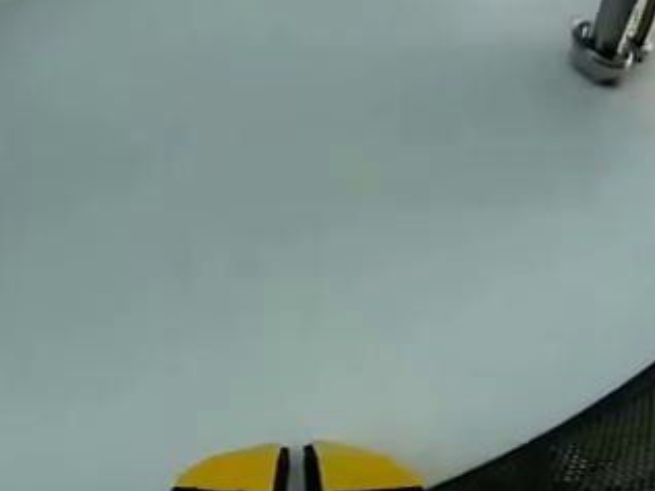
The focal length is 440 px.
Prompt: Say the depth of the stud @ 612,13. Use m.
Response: Approx. 0.158m

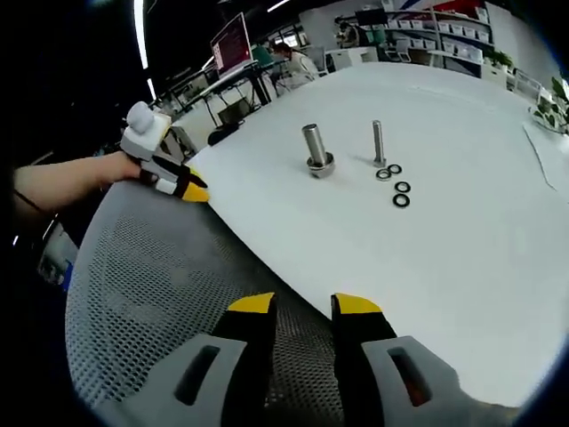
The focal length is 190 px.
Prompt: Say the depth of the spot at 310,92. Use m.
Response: Approx. 0.564m

